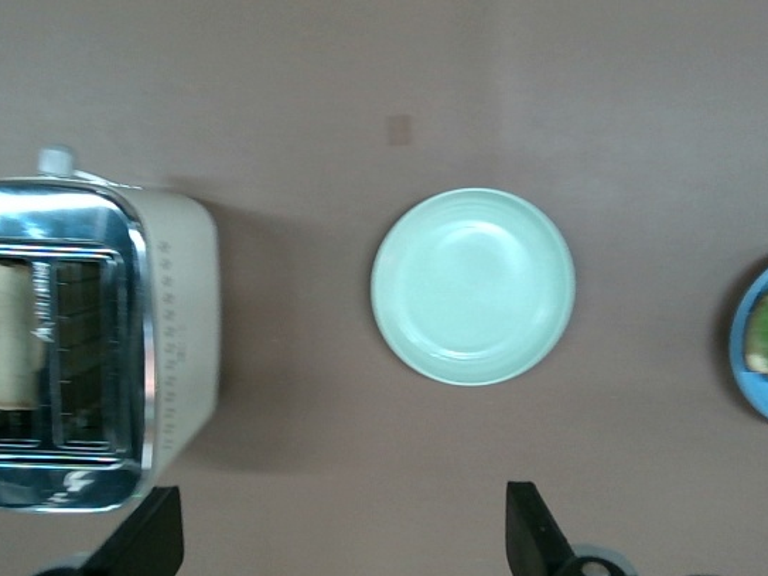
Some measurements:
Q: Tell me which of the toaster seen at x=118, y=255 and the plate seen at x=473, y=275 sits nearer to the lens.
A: The toaster
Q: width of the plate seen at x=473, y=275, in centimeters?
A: 20.3 centimetres
